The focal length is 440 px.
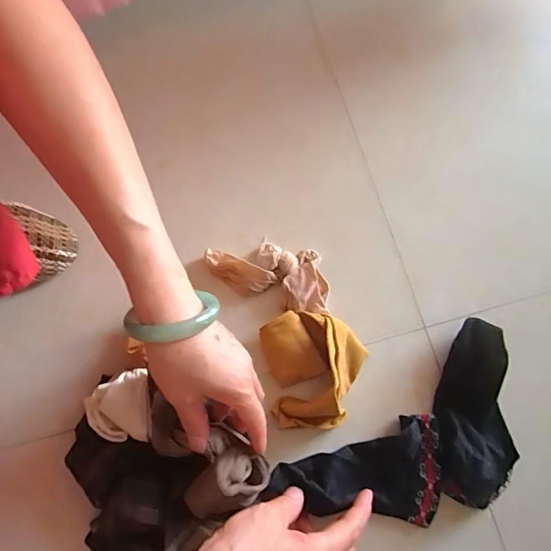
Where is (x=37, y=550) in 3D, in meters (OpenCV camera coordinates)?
(-0.214, 0.247, 0.395)

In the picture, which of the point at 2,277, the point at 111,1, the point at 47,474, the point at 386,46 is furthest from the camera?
the point at 386,46

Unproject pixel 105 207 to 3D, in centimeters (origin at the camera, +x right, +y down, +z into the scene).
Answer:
(-10.5, -4.2, 27.2)

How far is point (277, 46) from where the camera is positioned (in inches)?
20.19

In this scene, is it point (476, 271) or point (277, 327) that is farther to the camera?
point (476, 271)

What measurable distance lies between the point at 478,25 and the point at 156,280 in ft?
1.711

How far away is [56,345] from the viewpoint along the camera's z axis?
0.450m

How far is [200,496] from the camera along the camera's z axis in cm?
36.7

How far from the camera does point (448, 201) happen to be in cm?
47.6

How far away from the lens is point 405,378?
43.9cm

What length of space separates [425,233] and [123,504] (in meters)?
0.385

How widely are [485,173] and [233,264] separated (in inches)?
11.73

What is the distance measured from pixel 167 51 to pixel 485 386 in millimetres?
492

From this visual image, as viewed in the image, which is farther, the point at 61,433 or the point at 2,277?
the point at 61,433

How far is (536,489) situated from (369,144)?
39.0 cm

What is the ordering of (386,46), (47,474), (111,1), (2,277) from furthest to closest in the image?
(386,46) → (111,1) → (47,474) → (2,277)

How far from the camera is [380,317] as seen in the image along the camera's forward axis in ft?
1.505

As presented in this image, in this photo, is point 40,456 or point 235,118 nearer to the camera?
point 40,456

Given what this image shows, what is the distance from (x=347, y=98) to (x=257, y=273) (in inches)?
9.66

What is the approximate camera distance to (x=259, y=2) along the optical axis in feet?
1.658

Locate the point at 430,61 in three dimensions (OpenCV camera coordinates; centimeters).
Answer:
(18.5, -25.5, 52.5)

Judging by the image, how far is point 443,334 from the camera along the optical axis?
447 mm

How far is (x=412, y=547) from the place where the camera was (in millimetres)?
405
